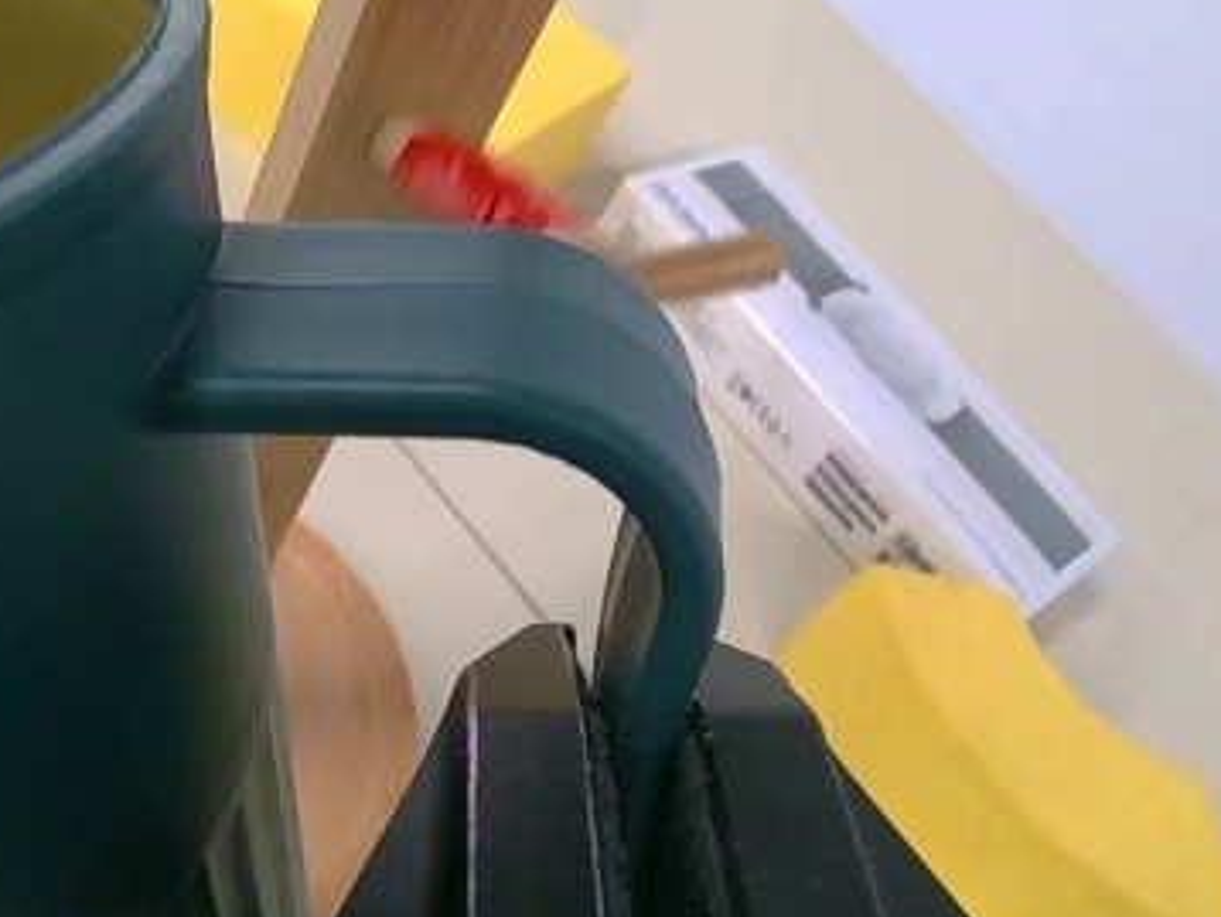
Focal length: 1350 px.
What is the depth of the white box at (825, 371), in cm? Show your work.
Real size ≈ 18.1 cm
Edges: (647, 172), (1038, 608)
Apparent size = √((1038 - 647)² + (608 - 172)²) = 586 px
Distance from the camera = focal length · real size / apparent size = 1350 · 18.1 / 586 = 41.7 cm
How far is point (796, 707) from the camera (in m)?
0.080
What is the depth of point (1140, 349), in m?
0.572
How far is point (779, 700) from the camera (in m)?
0.081
